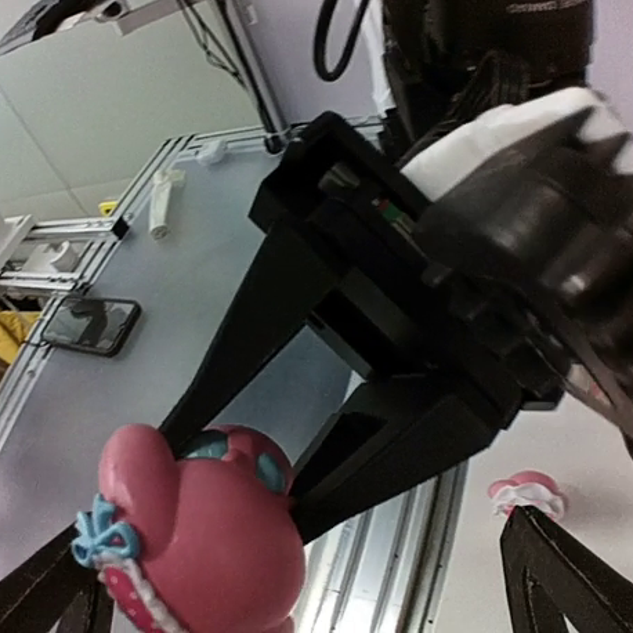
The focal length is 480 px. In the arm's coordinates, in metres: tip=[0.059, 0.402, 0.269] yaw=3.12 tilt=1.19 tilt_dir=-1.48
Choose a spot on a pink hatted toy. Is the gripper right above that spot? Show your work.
Pink hatted toy: at (191, 542)
Spot straight below the gripper: (309, 544)
Gap right in the image: about -0.013 m
Gap up in the image: about -0.005 m
Image right, in the arm's axes = (cos(yaw), sin(yaw)) = (cos(3.12), sin(3.12)) = (-1.000, 0.022)
Image up, in the arm's axes = (-sin(yaw), cos(yaw)) = (-0.022, -1.000)
Move = gap right * image right + gap up * image up = -0.013 * (-1.000, 0.022) + (-0.005) * (-0.022, -1.000) = (0.013, 0.005) m
Target = tip + move = (0.059, 0.402) + (0.013, 0.005) = (0.072, 0.407) m
Length of the move = sqrt(0.013^2 + 0.005^2) = 0.014 m
Lined up (within 0.02 m)? 0.014 < 0.02, so yes
